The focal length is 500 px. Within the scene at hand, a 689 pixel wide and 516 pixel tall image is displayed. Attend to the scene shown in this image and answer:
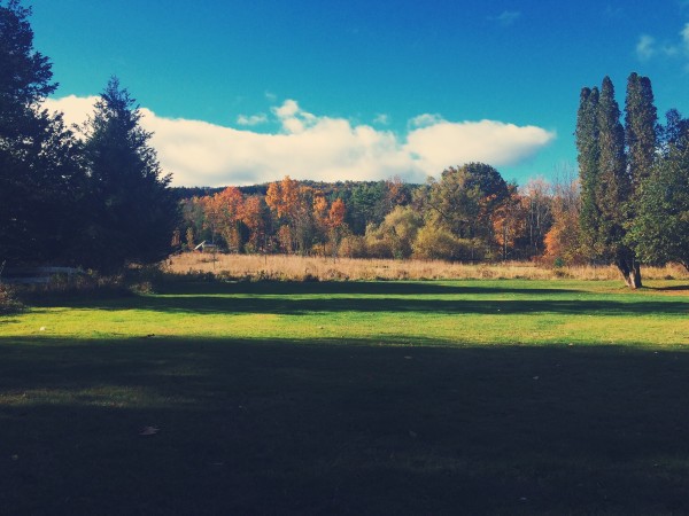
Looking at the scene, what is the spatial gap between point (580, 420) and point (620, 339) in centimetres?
741

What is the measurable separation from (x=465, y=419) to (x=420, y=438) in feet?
2.69

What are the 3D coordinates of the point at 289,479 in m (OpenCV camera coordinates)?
(-0.40, 1.63, 3.70)

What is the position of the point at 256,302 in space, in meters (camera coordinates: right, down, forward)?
(-3.92, 1.97, 22.45)

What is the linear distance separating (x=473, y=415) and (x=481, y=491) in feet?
6.01

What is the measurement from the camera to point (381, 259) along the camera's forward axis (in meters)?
66.9

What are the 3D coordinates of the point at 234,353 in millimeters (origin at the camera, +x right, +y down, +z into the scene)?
(-1896, 1658, 8711)

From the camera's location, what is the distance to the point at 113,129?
33.6 meters

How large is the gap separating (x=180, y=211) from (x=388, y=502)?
36.9 metres

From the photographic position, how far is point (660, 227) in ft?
96.2

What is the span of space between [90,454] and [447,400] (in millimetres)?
3777

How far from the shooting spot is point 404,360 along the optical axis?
849 cm

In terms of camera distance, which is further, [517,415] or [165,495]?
[517,415]

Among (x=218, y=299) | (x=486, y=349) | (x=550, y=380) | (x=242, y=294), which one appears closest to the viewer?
(x=550, y=380)

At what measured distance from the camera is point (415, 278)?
46.9 meters

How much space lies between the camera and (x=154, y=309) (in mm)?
19094

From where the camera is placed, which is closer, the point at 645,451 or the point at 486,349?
the point at 645,451

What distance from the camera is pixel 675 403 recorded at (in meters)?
5.93

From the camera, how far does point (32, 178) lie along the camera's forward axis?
25.1m

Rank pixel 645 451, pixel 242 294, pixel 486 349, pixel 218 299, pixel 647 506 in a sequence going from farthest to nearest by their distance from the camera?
pixel 242 294
pixel 218 299
pixel 486 349
pixel 645 451
pixel 647 506

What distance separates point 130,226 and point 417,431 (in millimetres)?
32288

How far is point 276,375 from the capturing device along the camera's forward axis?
7.05 metres

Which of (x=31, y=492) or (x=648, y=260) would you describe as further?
(x=648, y=260)
